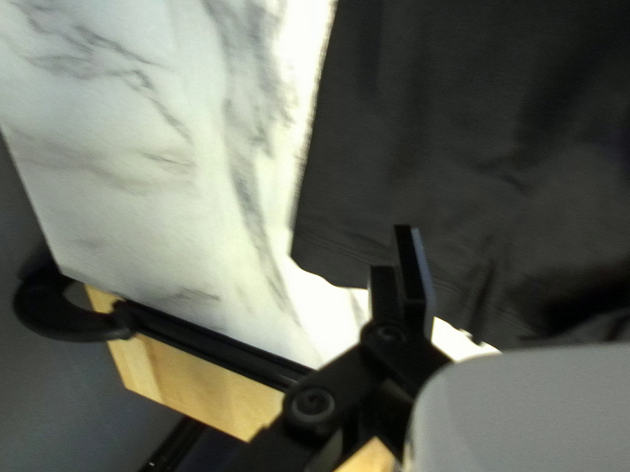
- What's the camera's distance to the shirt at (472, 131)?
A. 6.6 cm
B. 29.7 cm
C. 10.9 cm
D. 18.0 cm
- D
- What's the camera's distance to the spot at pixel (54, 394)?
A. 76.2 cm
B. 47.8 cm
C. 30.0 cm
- B
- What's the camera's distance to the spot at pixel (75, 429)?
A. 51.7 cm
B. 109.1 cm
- A
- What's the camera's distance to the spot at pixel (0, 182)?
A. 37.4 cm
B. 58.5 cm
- A
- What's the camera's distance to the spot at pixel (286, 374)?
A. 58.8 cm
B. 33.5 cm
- B
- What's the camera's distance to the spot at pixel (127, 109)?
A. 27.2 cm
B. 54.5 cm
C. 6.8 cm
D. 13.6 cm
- A
